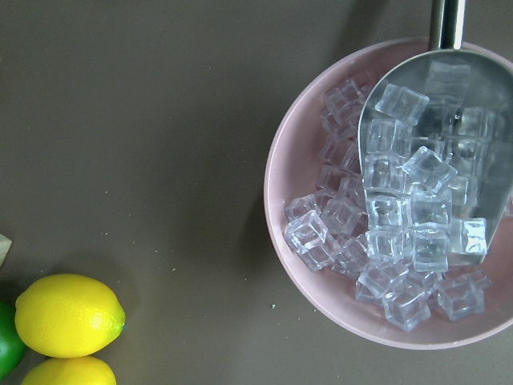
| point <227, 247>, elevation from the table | 0 cm. |
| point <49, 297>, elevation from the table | 5 cm. |
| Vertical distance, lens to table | 35 cm. |
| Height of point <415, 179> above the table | 9 cm. |
